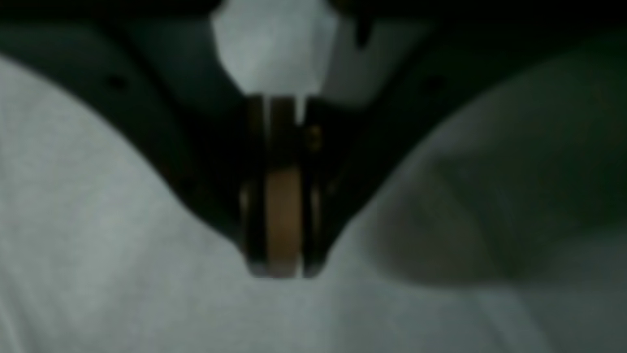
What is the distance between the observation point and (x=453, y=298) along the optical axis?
145 mm

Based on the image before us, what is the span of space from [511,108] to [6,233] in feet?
0.592

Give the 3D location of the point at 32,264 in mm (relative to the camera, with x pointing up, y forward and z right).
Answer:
(-32, 150, -103)

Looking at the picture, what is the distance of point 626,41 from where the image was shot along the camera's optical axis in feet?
0.481

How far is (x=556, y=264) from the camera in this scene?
14.5 cm

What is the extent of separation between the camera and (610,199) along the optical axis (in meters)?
0.145

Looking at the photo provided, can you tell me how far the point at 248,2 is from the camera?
15.1cm

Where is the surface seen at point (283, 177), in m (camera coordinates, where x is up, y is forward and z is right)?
(0.000, 0.092, -0.006)

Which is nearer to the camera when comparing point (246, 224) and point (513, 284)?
point (246, 224)

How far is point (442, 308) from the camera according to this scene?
145 mm

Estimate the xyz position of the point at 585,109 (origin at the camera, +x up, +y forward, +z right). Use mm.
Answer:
(20, 146, 84)

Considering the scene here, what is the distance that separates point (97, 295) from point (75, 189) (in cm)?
3.9

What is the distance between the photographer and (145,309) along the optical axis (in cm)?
14.8

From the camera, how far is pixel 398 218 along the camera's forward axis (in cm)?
14.7

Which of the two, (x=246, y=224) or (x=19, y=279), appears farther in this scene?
(x=19, y=279)

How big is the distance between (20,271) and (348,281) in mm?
120

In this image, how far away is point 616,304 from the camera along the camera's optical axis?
144mm

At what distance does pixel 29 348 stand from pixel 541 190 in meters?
0.186

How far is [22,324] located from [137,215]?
0.060 m

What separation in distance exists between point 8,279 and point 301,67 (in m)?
0.132
